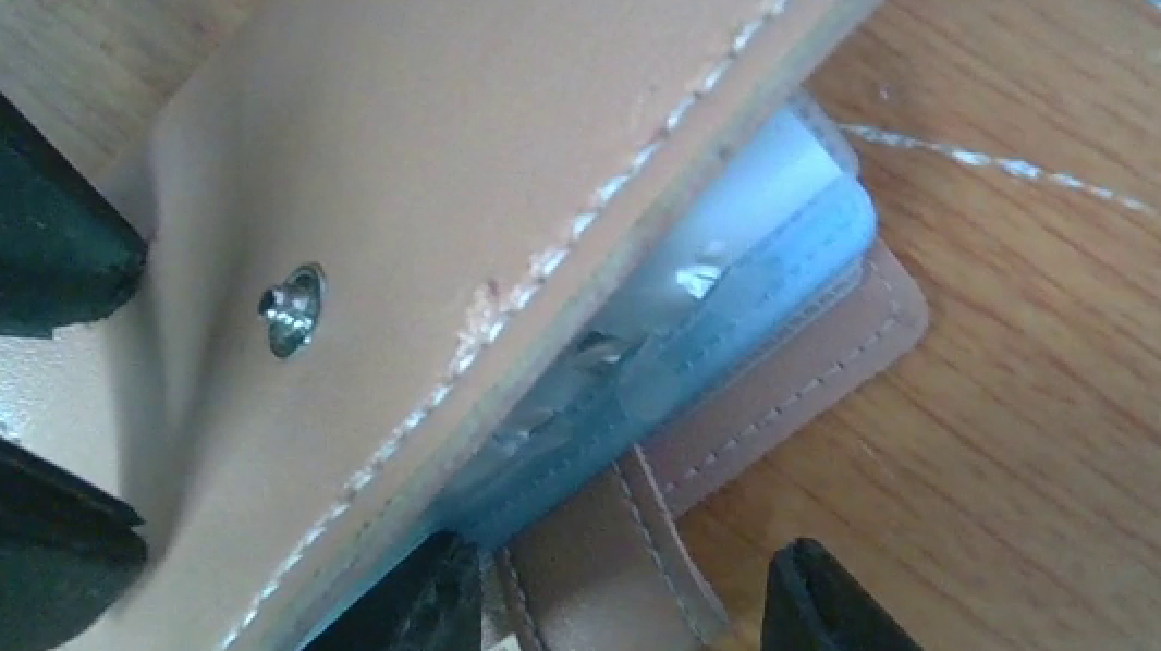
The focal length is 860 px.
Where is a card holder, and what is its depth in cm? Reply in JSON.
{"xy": [495, 88], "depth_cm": 7.3}
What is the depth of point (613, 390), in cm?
8.9
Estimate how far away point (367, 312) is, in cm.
7.3
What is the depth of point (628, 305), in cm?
8.3
